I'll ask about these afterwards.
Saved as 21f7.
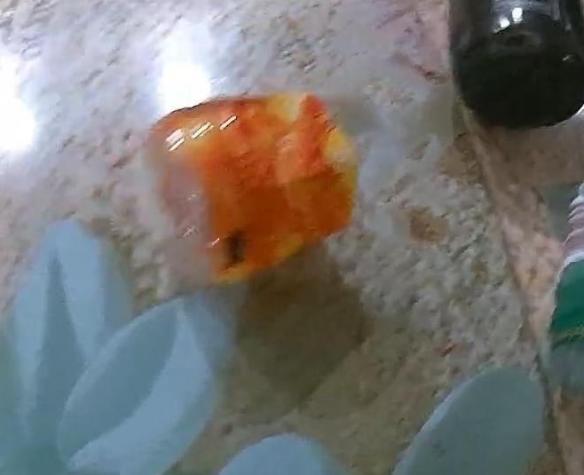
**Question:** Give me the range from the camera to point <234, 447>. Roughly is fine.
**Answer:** Maybe 193mm.

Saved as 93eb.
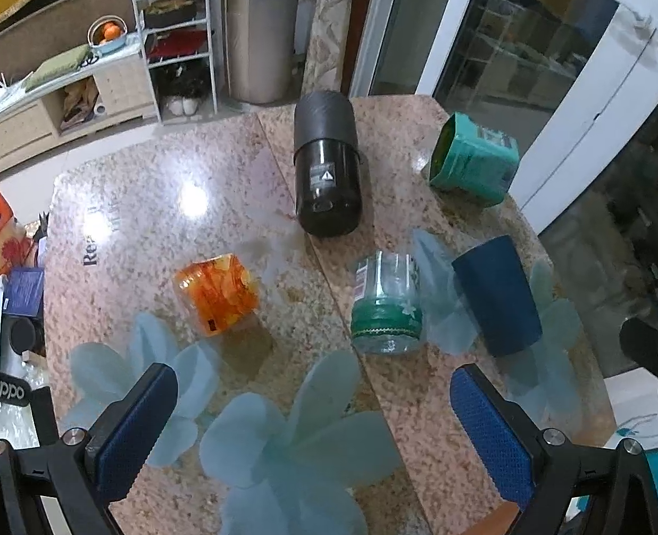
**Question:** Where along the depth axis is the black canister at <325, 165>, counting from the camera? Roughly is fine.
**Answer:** 321mm.

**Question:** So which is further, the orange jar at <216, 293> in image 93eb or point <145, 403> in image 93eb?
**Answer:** The orange jar at <216, 293> in image 93eb, I'd say.

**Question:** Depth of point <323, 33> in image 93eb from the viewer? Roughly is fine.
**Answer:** The depth is 1207mm.

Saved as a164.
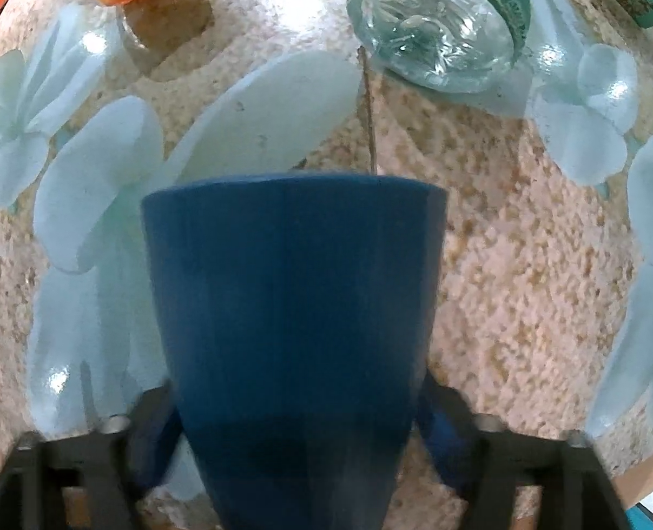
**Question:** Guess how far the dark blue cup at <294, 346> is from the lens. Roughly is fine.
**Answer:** 55mm from the camera.

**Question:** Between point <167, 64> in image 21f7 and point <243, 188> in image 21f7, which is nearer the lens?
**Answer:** Closer: point <243, 188> in image 21f7

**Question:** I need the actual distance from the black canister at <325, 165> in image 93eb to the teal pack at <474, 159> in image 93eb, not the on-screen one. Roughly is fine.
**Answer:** About 182mm apart.

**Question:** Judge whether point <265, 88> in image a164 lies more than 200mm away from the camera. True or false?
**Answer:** False

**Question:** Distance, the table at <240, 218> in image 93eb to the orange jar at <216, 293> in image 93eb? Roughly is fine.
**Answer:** Somewhere around 132mm.

